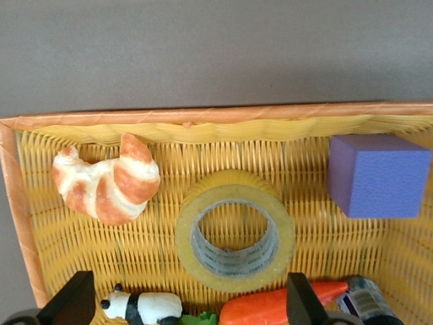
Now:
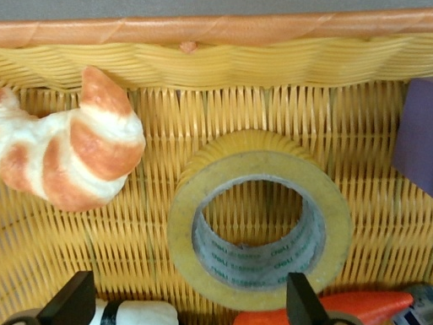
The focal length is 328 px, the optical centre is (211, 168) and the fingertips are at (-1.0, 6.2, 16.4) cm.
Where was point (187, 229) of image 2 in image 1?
[188, 235]
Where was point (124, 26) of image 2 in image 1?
[151, 115]
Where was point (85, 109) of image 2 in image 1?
[123, 159]
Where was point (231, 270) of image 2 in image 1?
[218, 265]
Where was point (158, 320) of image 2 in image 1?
[167, 304]
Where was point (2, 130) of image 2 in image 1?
[70, 172]
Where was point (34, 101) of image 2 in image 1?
[85, 152]
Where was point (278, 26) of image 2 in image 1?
[239, 113]
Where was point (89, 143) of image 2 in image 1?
[127, 181]
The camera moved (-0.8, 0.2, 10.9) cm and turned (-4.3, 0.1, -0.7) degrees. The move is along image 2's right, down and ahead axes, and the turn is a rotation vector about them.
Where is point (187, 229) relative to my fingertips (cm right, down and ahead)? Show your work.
Same point in image 1: (188, 235)
Lens distortion: small
With the camera's turn undone = (188, 235) rotated by (4.3, -0.1, 0.7) degrees = (187, 209)
Parallax in y = 209 − 229 = -20 px
Pixels from centre = 209 − 168 = 41 px
Depth = (focal length × move down − pixels from centre × move ahead) ÷ parallax = (328 × 0.2 − 41 × 10.9) ÷ (-20) = (65.6 − 446.9) ÷ (-20) = -381.3 ÷ (-20) = 19.1 cm
Right of the camera = (x − centre x) × depth ÷ focal length = (187 − 211) × 19.1 ÷ 328 = -1.4 cm
Down from the camera = (y − centre y) × depth ÷ focal length = (229 − 168) × 19.1 ÷ 328 = 3.6 cm
Offset = (right, down, depth) − fingertips = (-1.4, 3.6, 19.1) − (-1.0, 6.2, 16.4) = (-0.4, -2.6, 2.7) cm
Is that point where the fingertips would close? no
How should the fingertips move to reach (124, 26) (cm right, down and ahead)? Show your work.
Same point in image 1: (151, 115)
Lens distortion: small
With the camera's turn undone = (151, 115) rotated by (4.3, -0.1, 0.7) degrees = (150, 89)
Parallax in y = 89 − 26 = 63 px
Pixels from centre = 89 − 168 = -79 px
Depth = (focal length × move down − pixels from centre × move ahead) ÷ parallax = (328 × 0.2 − (-79) × 10.9) ÷ 63 = (65.6 − (-861.1)) ÷ 63 = 926.7 ÷ 63 = 14.7 cm
Right of the camera = (x − centre x) × depth ÷ focal length = (124 − 211) × 14.7 ÷ 328 = -3.9 cm
Down from the camera = (y − centre y) × depth ÷ focal length = (26 − 168) × 14.7 ÷ 328 = -6.4 cm
Offset = (right, down, depth) − fingertips = (-3.9, -6.4, 14.7) − (-1.0, 6.2, 16.4) = (-2.9, -12.6, -1.7) cm
Is that point where the fingertips would close? no
